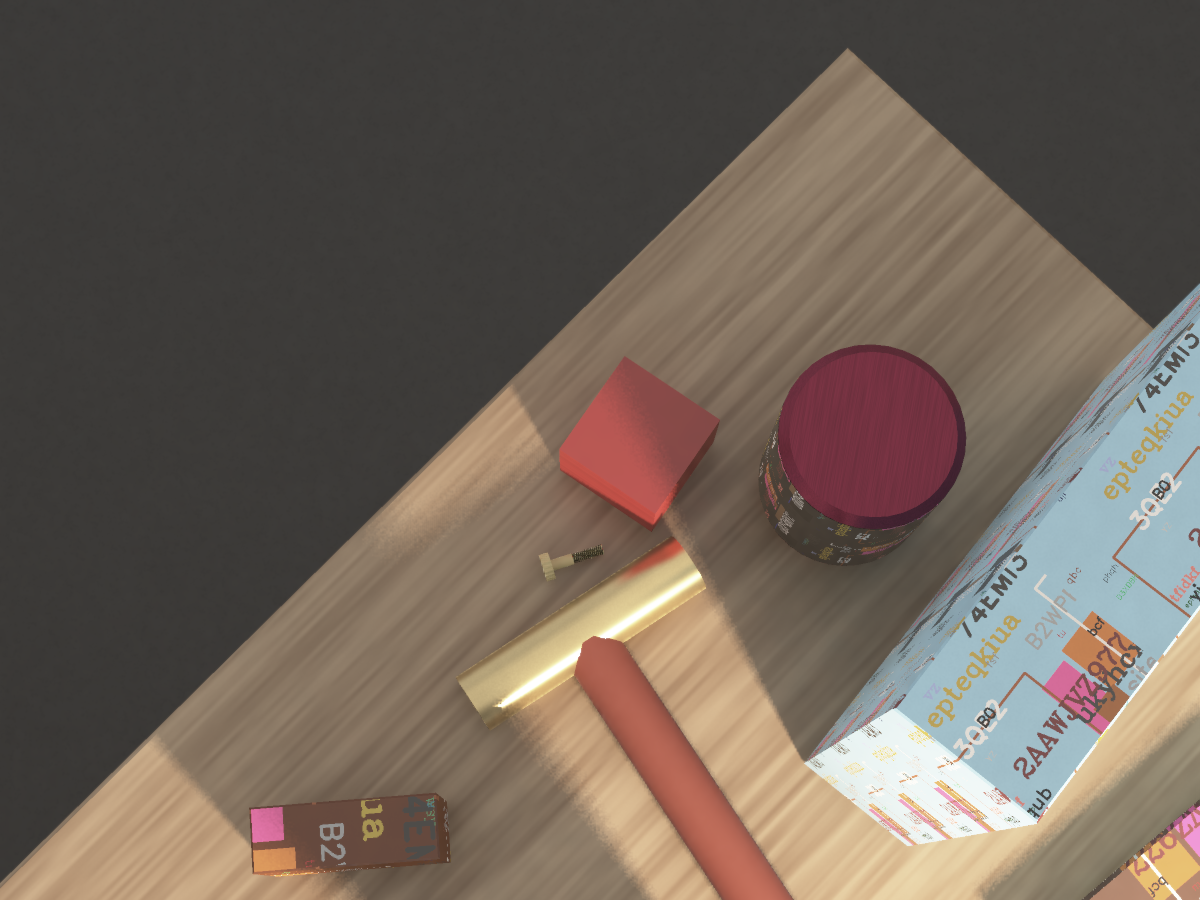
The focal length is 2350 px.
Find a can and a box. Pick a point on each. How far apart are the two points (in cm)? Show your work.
Can: pixel (860, 454), depth: about 91.9 cm
Box: pixel (349, 835), depth: about 91.6 cm
Difference in the image plane: about 24.8 cm
Depth difference = 91.9 - 91.6 = 0.3 cm
Distance = sqrt(difference in the image plane^2 + depth difference^2) = sqrt(24.8^2 + 0.3^2) = 24.8 cm
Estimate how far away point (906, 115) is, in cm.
106.1
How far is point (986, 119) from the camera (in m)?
2.034
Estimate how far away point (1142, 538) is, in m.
0.735
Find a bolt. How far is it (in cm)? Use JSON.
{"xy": [566, 560], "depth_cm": 101.2}
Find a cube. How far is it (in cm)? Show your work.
Position in the image: (638, 443)
Opposite edges: (601, 497), (674, 389)
Size in pixels = sqrt((674 - 601)^2 + (497 - 389)^2) = 130 px
Physical size: about 5.8 cm
Depth = focal length * physical size / size in pixels = 2350 * 5.8 / 130 = 104.8 cm
